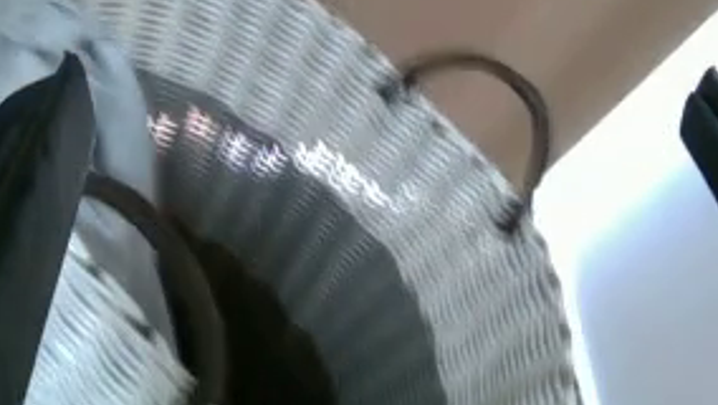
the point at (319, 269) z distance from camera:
0.728m
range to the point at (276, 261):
0.762m
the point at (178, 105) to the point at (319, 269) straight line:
0.191m
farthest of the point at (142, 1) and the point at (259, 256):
the point at (259, 256)
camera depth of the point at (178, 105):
0.713m
